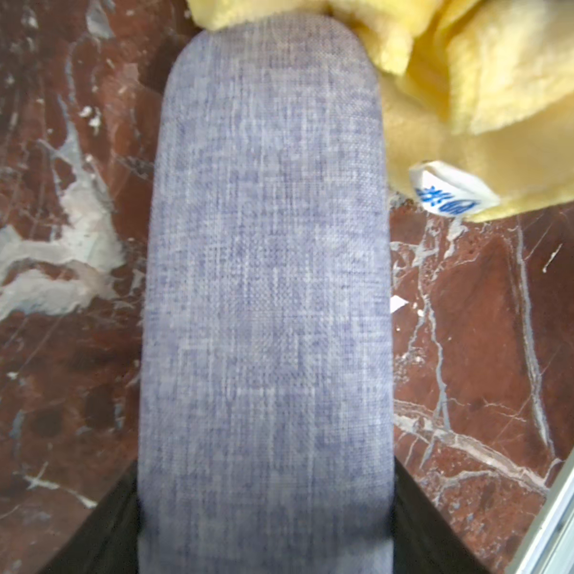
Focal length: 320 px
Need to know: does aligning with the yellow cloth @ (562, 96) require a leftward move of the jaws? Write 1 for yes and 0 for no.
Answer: 0
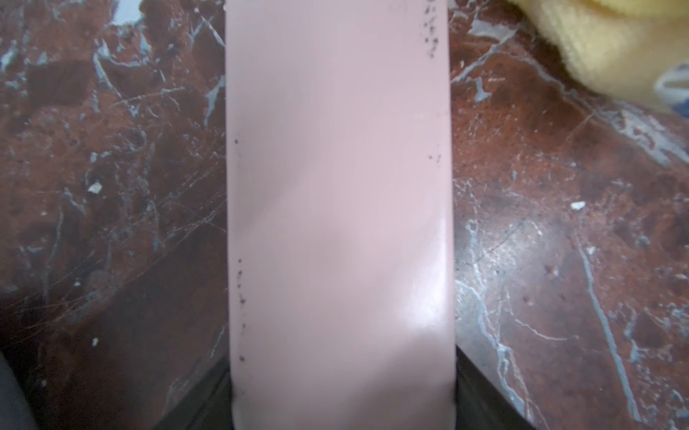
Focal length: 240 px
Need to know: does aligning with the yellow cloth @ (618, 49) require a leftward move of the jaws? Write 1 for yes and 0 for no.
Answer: 0
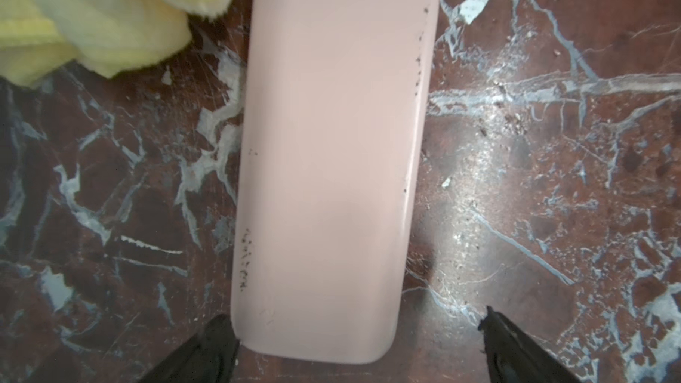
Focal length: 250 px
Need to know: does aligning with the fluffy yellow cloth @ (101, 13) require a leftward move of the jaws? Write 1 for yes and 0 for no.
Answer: 1
